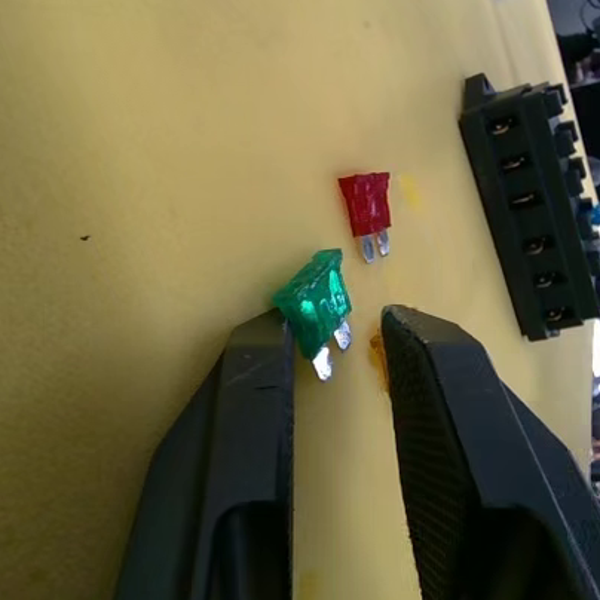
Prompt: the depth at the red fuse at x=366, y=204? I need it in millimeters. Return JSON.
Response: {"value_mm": 133}

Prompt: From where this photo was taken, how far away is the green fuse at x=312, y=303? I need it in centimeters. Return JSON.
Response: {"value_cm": 10.0}

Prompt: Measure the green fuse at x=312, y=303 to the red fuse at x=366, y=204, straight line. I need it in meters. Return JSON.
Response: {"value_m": 0.042}

